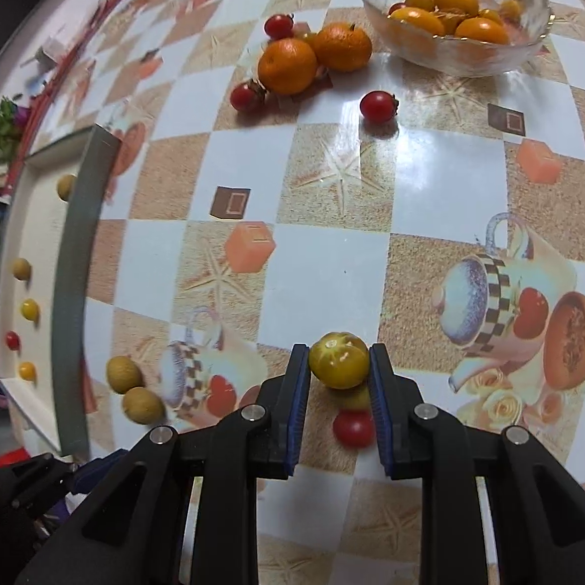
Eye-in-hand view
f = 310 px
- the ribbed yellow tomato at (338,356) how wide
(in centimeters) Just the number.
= 2.2
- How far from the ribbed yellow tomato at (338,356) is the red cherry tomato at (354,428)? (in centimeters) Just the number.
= 4.8
